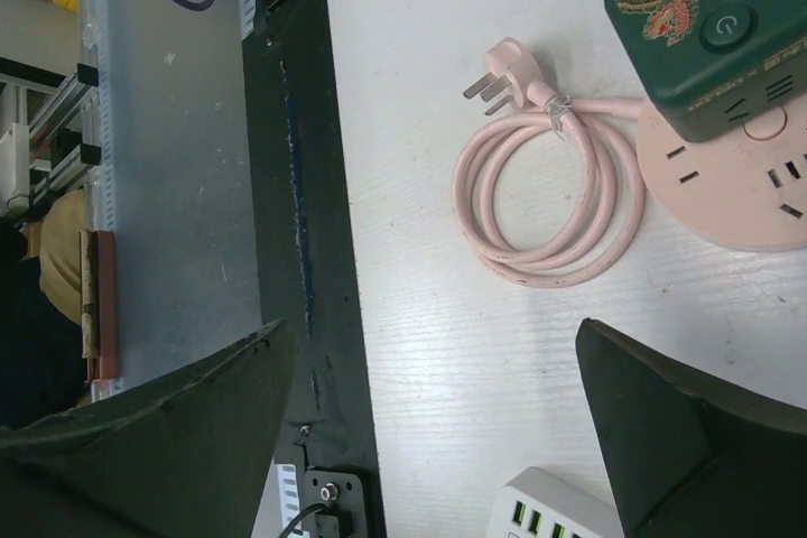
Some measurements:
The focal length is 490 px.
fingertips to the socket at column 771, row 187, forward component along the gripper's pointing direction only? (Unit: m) 0.065
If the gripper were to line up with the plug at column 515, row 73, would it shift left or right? right
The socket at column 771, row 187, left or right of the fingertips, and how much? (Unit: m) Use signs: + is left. -0.131
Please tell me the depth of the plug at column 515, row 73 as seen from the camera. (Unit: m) 0.259
